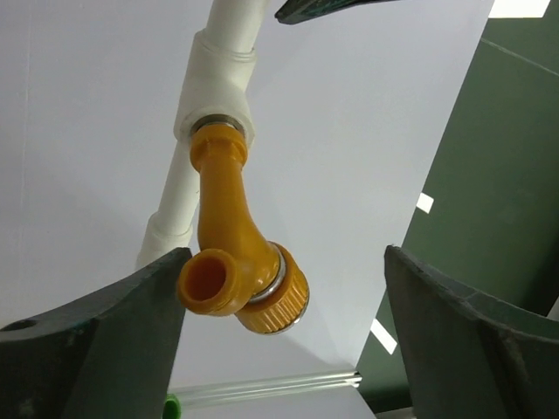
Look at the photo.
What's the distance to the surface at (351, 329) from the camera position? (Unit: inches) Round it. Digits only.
35
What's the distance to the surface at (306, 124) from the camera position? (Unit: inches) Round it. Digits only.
25
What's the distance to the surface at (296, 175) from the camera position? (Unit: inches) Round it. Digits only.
26
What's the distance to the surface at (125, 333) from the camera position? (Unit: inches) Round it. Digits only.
3
